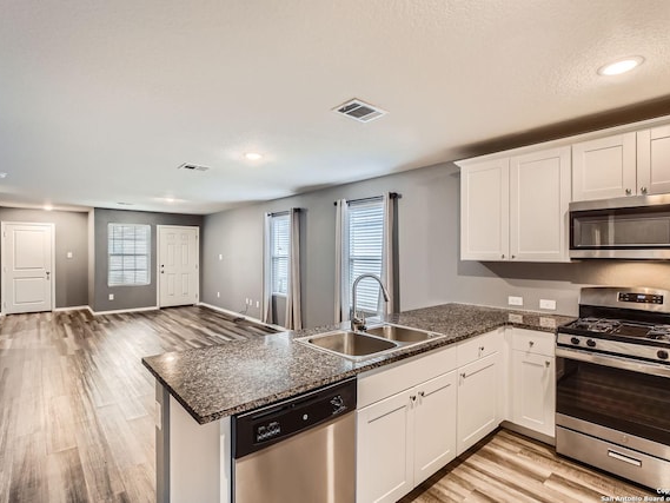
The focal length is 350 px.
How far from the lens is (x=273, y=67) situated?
1890mm

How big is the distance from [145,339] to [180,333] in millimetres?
589

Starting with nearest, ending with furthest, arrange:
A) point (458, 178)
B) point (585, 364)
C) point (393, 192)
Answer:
1. point (585, 364)
2. point (458, 178)
3. point (393, 192)

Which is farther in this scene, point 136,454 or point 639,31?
point 136,454

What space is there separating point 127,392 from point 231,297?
14.3 ft

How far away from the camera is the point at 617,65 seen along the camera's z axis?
187cm

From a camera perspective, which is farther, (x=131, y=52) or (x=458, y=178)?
(x=458, y=178)

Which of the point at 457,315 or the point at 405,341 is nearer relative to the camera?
the point at 405,341

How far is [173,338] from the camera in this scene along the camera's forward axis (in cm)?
584

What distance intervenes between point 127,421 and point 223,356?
6.42 feet

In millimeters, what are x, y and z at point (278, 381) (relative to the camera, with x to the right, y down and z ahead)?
(-241, 552, 1479)

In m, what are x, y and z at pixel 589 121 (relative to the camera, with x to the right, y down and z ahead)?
(1.96, -1.00, 2.69)

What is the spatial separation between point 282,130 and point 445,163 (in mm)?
1864

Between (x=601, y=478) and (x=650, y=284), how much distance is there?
4.58ft

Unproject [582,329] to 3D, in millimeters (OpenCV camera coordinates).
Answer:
(1669, 525, 2359)

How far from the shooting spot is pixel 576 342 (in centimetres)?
234

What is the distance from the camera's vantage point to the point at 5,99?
7.28 feet

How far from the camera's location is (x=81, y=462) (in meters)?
2.44

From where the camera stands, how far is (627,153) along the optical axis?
240cm

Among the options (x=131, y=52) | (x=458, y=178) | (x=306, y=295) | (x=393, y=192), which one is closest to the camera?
(x=131, y=52)

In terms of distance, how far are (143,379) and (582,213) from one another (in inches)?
182

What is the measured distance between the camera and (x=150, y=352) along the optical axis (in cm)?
502

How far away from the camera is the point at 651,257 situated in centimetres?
226
